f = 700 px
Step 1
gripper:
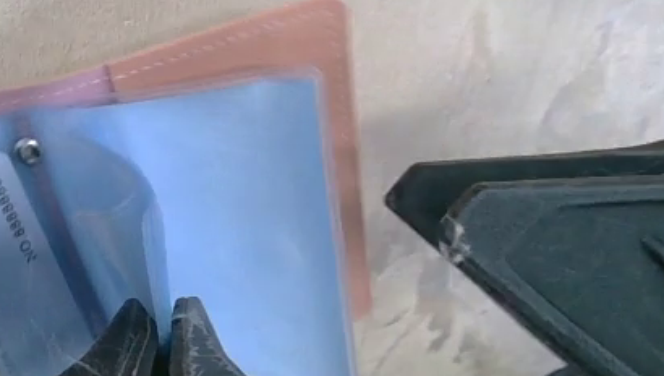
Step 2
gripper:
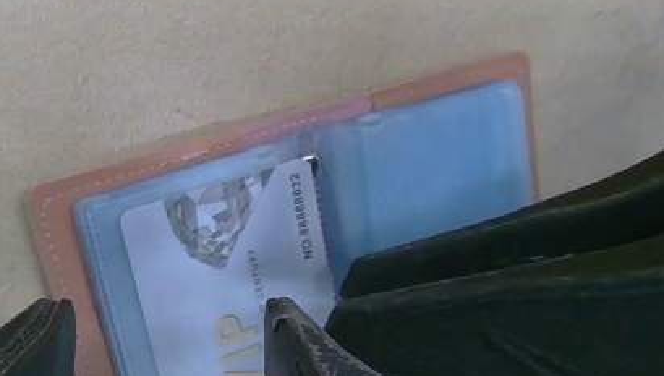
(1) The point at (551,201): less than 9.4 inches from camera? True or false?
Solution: true
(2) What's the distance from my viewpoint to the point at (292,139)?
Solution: Roughly 7.8 inches.
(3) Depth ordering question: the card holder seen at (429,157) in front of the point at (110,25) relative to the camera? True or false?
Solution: false
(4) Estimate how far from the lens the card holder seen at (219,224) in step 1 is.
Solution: I'd say 7.7 inches.
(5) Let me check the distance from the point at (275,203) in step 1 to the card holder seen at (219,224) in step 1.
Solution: Estimated: 0.7 inches.
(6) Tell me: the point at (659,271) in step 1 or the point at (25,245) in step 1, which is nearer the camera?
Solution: The point at (659,271) in step 1 sits closer.
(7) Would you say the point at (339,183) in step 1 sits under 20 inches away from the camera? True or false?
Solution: true
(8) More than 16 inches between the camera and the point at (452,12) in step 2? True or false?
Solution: false
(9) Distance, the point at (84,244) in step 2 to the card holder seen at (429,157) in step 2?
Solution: Close to 4.0 inches.
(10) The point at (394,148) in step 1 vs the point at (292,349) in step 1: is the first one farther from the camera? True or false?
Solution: true
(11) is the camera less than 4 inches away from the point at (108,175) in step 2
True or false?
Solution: false
